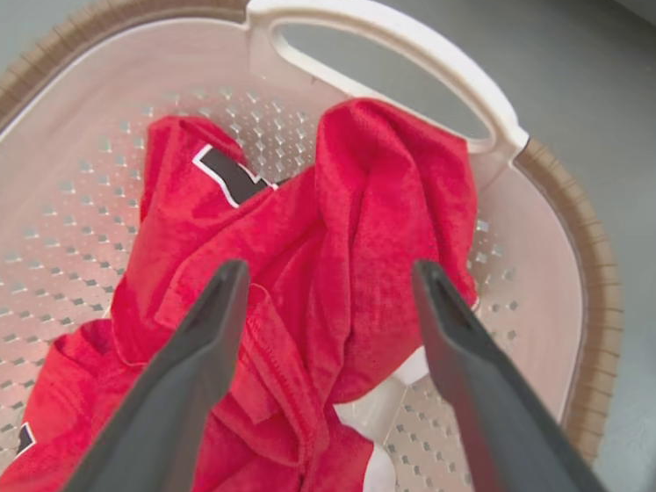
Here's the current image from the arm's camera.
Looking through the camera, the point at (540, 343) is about 0.152 m away.
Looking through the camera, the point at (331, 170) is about 0.164 m away.
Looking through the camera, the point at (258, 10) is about 0.162 m away.
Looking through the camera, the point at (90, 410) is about 0.222 m away.
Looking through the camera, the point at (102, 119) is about 0.199 m away.
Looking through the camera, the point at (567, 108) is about 0.327 m away.
